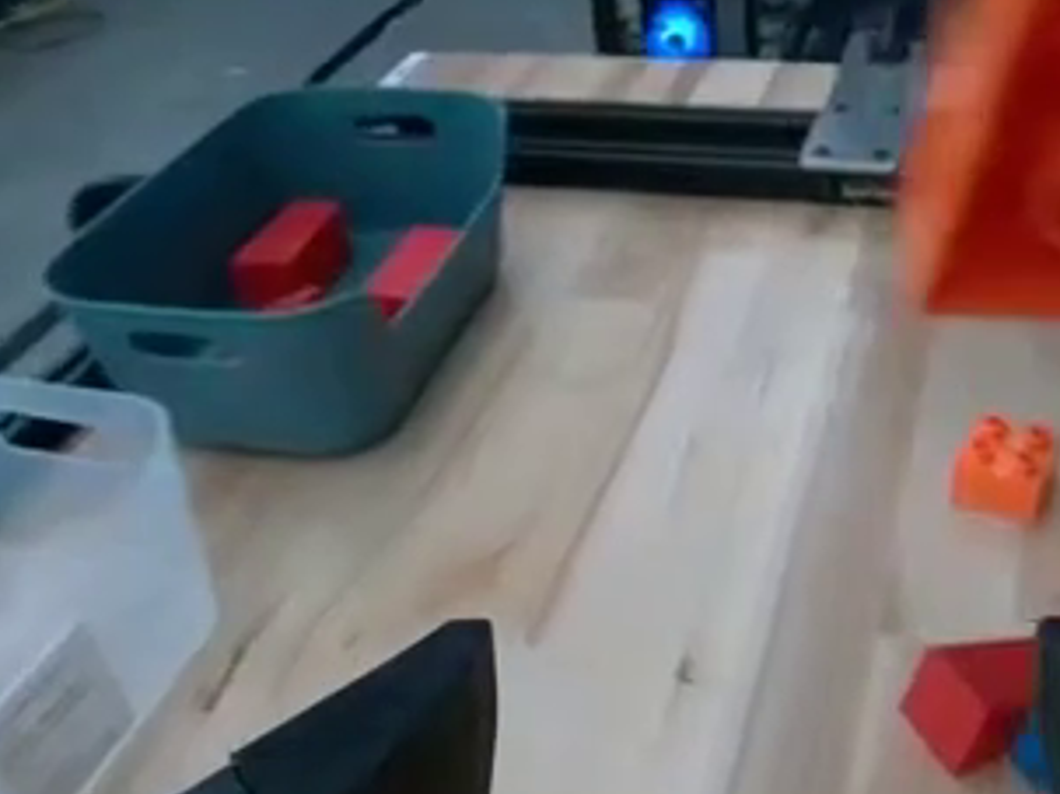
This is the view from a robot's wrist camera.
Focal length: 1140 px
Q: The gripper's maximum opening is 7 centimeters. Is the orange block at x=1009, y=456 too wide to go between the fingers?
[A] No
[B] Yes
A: A
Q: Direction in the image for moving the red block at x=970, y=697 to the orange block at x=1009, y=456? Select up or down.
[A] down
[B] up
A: B
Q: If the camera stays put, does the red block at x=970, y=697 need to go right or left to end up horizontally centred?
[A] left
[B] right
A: A
